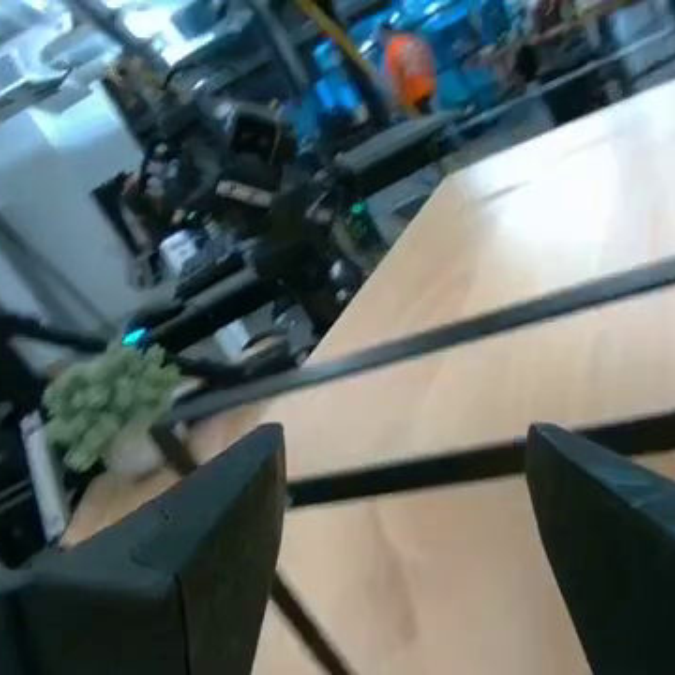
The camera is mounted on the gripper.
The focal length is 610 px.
Taking its longest dimension, the plant near (109, 392) measures about 146mm.
The camera sees the plant near (109, 392) at a depth of 623mm.
